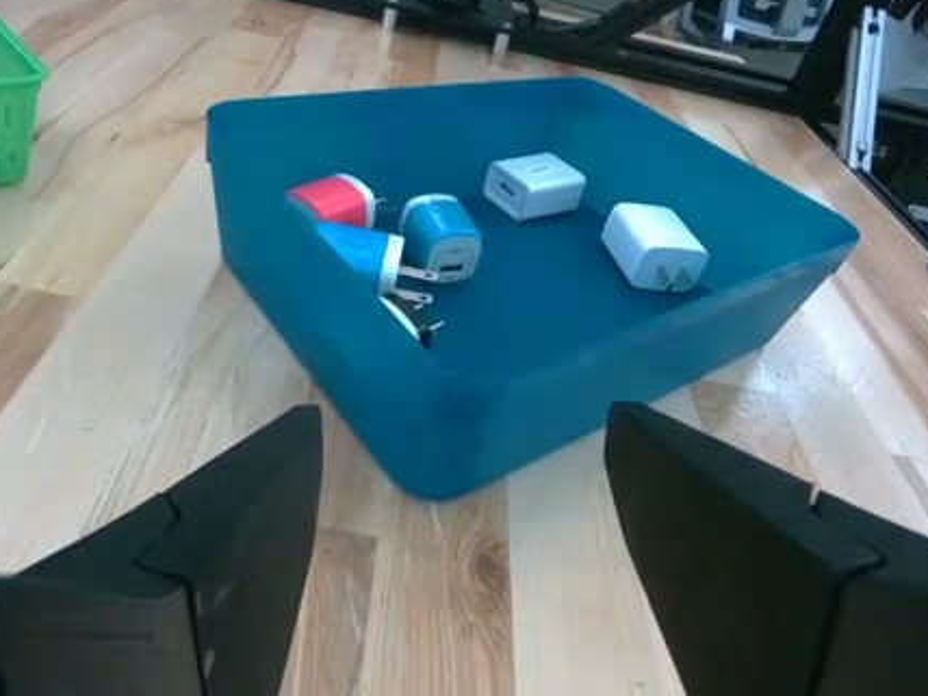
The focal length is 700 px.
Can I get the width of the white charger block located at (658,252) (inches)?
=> 1.7
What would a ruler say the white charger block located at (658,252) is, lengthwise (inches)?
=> 2.3
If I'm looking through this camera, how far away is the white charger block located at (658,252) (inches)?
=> 14.2
